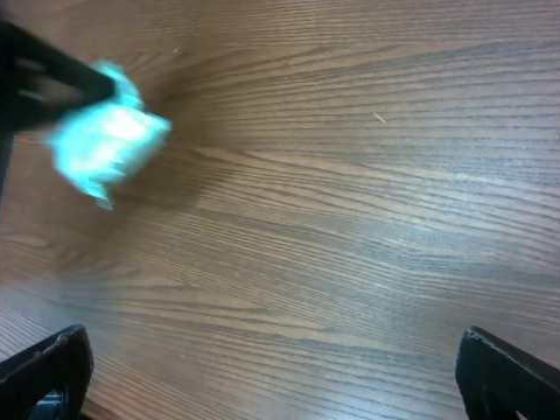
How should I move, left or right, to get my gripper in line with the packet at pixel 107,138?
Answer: Going by the photo, left.
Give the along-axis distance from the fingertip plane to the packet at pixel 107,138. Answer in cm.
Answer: Approximately 22.6 centimeters.
